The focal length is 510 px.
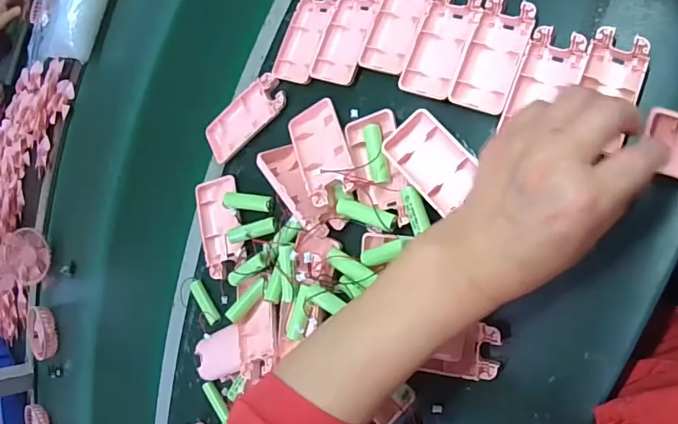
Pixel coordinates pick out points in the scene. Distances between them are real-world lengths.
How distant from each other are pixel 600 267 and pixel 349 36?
290mm

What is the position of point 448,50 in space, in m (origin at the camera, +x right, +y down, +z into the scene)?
(0.081, -0.131, 0.391)

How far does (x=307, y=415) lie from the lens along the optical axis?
0.907ft

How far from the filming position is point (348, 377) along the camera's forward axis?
27.5cm

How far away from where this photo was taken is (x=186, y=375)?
547 millimetres

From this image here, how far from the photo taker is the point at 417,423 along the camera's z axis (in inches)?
15.38

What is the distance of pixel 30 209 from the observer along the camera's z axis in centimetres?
88.1

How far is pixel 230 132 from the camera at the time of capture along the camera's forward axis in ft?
1.653

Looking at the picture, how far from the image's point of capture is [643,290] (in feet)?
1.017

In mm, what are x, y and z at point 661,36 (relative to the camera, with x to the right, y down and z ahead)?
(228, -142, 312)

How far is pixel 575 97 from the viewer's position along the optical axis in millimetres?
240

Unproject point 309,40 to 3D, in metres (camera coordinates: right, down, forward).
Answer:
(-0.034, -0.159, 0.461)

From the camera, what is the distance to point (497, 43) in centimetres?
36.7
